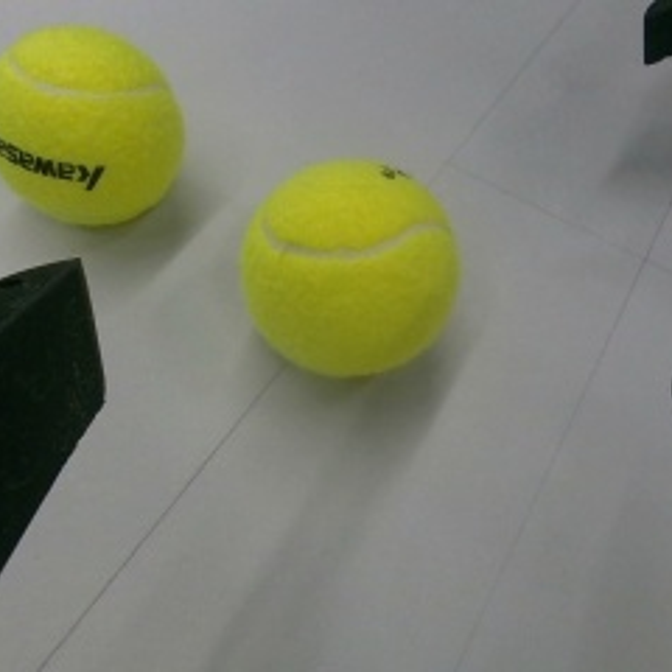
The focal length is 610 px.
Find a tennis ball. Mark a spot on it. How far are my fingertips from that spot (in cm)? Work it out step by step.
Where the fingertips would meet: at (376, 309), depth ≈ 10.8 cm
Tennis ball: at (79, 113), depth ≈ 18.6 cm
Ahead = object depth − fingertip depth = 18.6 − 10.8 = 7.8 cm
Right of the fingertips ≈ -8.8 cm
Down from the fingertips ≈ -6.4 cm
Total distance = √(ahead² + right² + down²) = √(7.8² + (-8.8)² + (-6.4)²) = 13.4 cm
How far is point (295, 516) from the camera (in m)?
0.181
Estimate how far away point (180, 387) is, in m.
0.201
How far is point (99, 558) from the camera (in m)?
0.170
